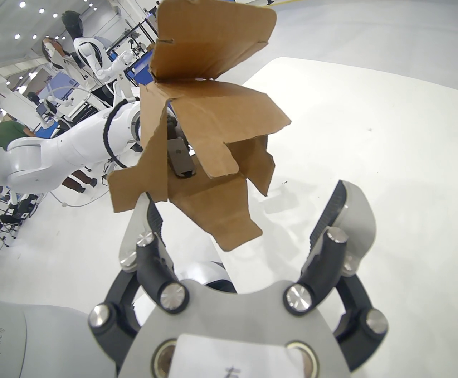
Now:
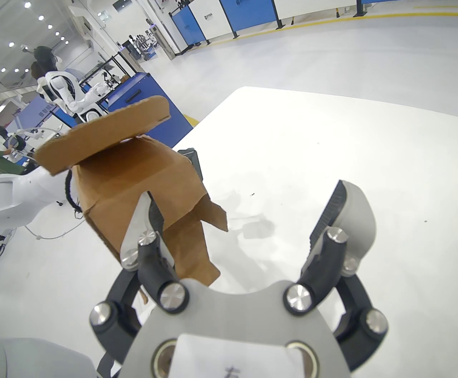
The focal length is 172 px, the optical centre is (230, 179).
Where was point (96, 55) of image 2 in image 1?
[123, 23]
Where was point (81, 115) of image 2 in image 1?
[108, 84]
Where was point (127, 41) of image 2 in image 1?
[154, 8]
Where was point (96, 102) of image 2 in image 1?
[123, 71]
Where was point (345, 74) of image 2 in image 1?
[395, 51]
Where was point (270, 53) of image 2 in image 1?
[309, 22]
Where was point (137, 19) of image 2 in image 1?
out of view
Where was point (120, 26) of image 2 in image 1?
out of view
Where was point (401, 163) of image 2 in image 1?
out of view
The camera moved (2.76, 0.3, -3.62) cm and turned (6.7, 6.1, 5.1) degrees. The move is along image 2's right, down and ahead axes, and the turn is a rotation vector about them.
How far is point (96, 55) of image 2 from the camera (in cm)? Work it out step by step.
Same point in image 1: (123, 23)
Lens distortion: too large to triangulate
Estimated depth ~ 493.0 cm
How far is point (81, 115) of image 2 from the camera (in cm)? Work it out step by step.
Same point in image 1: (108, 84)
Lens distortion: too large to triangulate
Estimated depth ~ 189.7 cm
